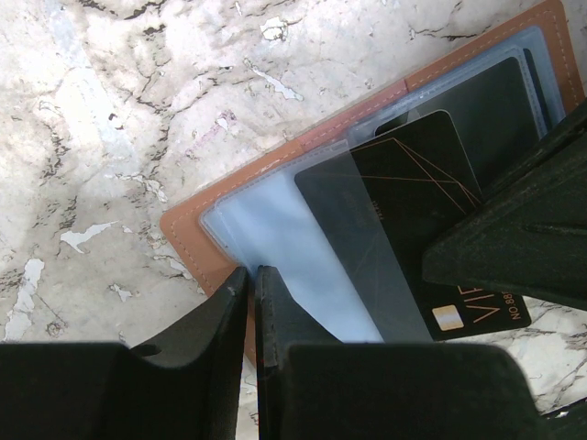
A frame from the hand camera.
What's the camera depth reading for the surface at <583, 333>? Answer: ~0.196 metres
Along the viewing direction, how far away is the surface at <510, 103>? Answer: ~0.143 metres
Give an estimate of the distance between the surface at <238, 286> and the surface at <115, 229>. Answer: ~0.055 metres
